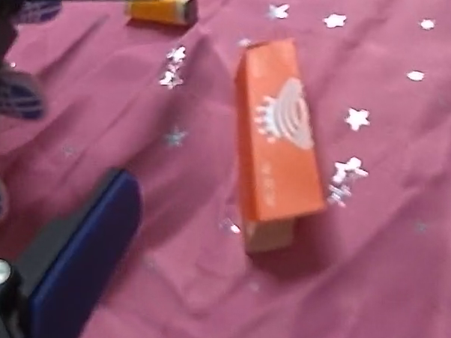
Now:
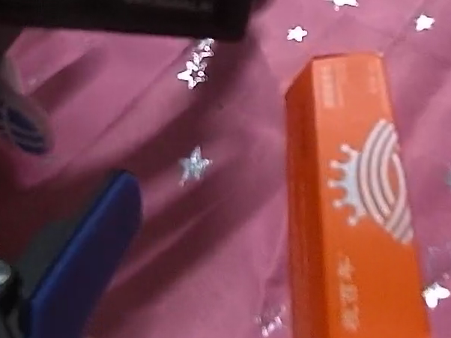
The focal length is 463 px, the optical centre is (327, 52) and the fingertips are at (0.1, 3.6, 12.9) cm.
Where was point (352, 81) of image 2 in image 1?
[272, 58]
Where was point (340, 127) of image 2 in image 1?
[265, 87]
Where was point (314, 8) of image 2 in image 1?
[255, 23]
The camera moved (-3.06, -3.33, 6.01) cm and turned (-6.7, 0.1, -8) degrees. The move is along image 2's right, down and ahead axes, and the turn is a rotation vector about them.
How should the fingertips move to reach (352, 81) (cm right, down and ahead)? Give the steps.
Match in image 1: (272, 58)
Lens distortion: small
With the camera's turn undone = (272, 58) rotated by (6.7, -0.1, 8) degrees = (274, -4)
Shift in y = -4 - 81 = -85 px
Pixels from centre = -4 - 52 = -56 px
Depth = (focal length · move down - pixels from centre · move ahead) / shift = (463 · (-3.33) - (-56) · 6.01) / (-85) = (-1541.79 - (-336.56)) / (-85) = -1205.23 / (-85) = 14.2 cm
Right of the camera = (x - centre x) · depth / focal length = (352 - 327) · 14.2 / 463 = 0.8 cm
Down from the camera = (y - centre y) · depth / focal length = (81 - 52) · 14.2 / 463 = 0.9 cm
From the fingertips = (right, down, depth) - fingertips = (0.8, 0.9, 14.2) - (0.1, 3.6, 12.9) = (0.7, -2.7, 1.3) cm
Between the fingers? no
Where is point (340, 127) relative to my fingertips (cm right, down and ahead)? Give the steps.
Match in image 1: (265, 87)
Lens distortion: small
With the camera's turn undone = (265, 87) rotated by (6.7, -0.1, 8) degrees = (264, 24)
Shift in y = 24 - 127 = -103 px
Pixels from centre = 24 - 52 = -28 px
Depth = (focal length · move down - pixels from centre · move ahead) / shift = (463 · (-3.33) - (-28) · 6.01) / (-103) = (-1541.79 - (-168.28)) / (-103) = -1373.51 / (-103) = 13.3 cm
Right of the camera = (x - centre x) · depth / focal length = (340 - 327) · 13.3 / 463 = 0.4 cm
Down from the camera = (y - centre y) · depth / focal length = (127 - 52) · 13.3 / 463 = 2.2 cm
From the fingertips = (right, down, depth) - fingertips = (0.4, 2.2, 13.3) - (0.1, 3.6, 12.9) = (0.3, -1.4, 0.4) cm
Between the fingers? maybe
